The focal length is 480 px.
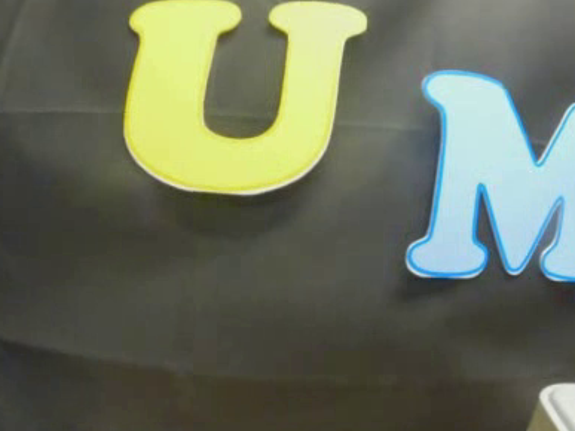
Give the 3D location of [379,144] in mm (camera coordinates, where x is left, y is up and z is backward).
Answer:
(-123, 110, -628)

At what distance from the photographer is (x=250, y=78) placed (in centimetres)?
63.9

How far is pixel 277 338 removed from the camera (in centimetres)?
62.5

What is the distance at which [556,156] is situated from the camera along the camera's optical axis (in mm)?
613

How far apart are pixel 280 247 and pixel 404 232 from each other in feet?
0.553

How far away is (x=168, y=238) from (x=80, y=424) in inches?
14.82

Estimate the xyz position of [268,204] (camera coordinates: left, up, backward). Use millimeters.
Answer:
(26, 17, -629)

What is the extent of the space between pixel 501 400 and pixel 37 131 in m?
0.826

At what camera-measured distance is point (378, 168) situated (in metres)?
0.626

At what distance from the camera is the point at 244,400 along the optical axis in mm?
628

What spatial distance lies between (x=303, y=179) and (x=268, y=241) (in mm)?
105

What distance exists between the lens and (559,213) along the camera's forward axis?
61.3 centimetres

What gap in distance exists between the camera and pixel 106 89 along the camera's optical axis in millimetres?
630

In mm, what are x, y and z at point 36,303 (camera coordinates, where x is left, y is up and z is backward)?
(382, -141, -635)

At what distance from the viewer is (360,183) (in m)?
0.627

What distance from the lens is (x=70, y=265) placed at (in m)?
0.633

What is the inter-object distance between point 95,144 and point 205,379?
40.6 cm

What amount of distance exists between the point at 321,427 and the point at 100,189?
49.5 centimetres
